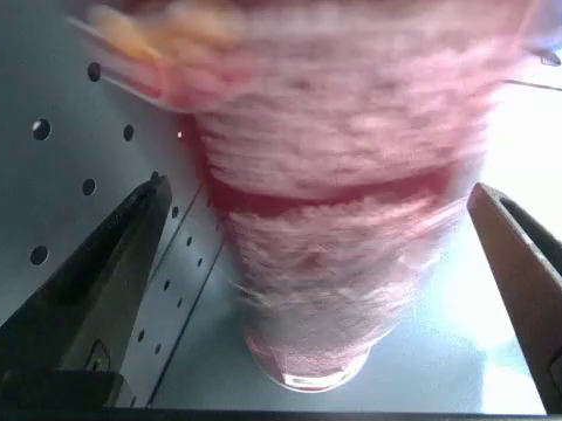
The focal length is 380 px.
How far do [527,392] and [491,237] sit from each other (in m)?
0.13

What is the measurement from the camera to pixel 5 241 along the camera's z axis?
9.4cm

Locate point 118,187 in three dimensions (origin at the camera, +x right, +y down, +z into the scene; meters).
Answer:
(-0.054, -0.008, 0.130)

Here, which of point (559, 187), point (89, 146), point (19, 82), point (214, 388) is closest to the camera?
point (19, 82)

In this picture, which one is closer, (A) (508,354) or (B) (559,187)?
(A) (508,354)

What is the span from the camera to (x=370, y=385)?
19.4 cm

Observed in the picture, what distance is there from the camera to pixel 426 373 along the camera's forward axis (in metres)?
0.20

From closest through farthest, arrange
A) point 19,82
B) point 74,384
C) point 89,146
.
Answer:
1. point 74,384
2. point 19,82
3. point 89,146

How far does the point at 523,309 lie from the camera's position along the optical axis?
3.70 inches

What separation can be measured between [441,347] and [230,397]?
0.373 ft

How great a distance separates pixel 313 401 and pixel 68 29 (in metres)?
0.18

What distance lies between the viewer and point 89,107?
111mm

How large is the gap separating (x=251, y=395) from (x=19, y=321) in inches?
5.59

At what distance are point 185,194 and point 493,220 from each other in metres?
0.12

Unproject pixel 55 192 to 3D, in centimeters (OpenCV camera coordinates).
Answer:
(-6.1, -0.5, 10.5)

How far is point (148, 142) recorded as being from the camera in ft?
0.46

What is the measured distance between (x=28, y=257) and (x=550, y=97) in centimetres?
38.9

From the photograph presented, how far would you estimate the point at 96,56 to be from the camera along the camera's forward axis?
4.31 inches

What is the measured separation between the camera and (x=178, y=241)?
0.18 m

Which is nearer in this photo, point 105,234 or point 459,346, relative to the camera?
point 105,234

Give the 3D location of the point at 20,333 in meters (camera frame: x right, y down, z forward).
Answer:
(-0.047, 0.023, 0.071)

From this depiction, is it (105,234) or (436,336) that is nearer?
(105,234)

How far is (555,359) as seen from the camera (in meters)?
0.08
